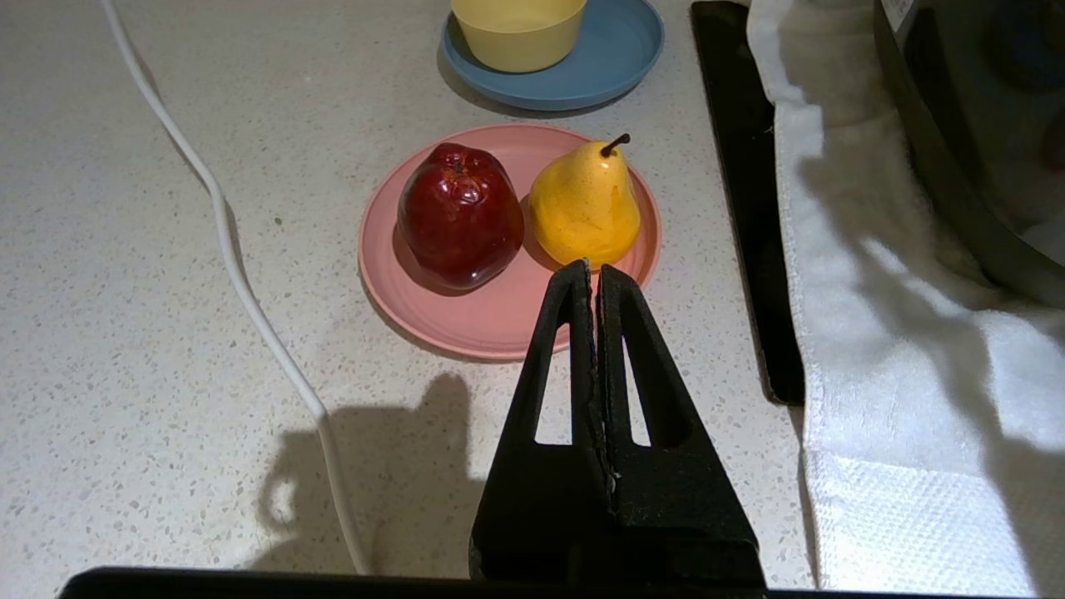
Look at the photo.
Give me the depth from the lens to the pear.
Approx. 0.320 metres.
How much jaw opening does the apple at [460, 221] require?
Approx. 0.079 metres.
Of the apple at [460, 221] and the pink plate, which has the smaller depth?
The apple.
